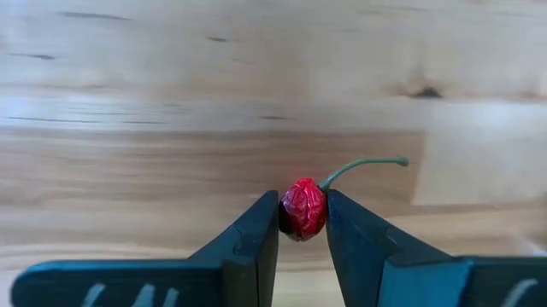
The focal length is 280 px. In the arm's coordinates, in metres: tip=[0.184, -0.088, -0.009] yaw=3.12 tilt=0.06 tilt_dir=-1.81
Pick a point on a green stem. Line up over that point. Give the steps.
Green stem: at (364, 161)
Going straight down, the gripper lands at: (306, 201)
Offset right in the image ≈ 0.024 m
Offset up in the image ≈ 0.014 m
Image right, in the arm's axes = (cos(yaw), sin(yaw)) = (cos(3.12), sin(3.12)) = (-1.000, 0.022)
Image up, in the arm's axes = (-sin(yaw), cos(yaw)) = (-0.022, -1.000)
Move = offset right × image right + offset up × image up = 0.024 × (-1.000, 0.022) + 0.014 × (-0.022, -1.000) = (-0.024, -0.013) m
New position = tip + move = (0.184, -0.088) + (-0.024, -0.013) = (0.160, -0.101) m
Distance to move = √((-0.024)² + (-0.013)²) = 0.027 m
Already lined up (within 0.02 m)? 0.027 ≥ 0.02, so no
